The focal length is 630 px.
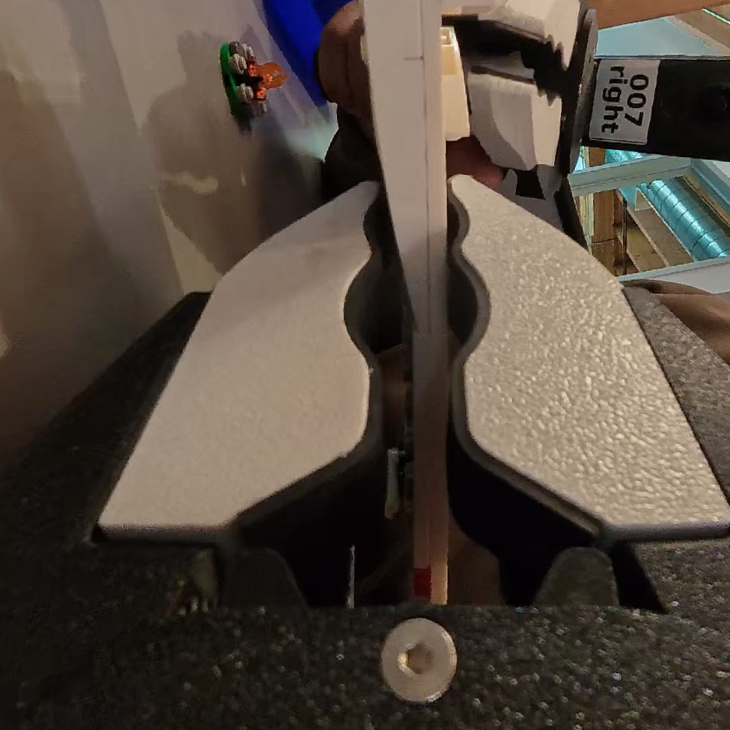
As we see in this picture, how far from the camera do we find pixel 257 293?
0.096 meters

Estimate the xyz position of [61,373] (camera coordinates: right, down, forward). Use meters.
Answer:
(-0.052, 0.000, 0.119)

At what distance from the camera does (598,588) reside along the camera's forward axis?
0.202ft

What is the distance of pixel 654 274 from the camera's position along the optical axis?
259.8cm

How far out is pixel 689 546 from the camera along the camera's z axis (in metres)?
0.064

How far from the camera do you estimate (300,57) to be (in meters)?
0.399

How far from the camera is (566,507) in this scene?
0.223ft

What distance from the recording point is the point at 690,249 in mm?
3800

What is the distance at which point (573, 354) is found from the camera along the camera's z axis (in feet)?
0.271

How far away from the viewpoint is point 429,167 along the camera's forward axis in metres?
0.101
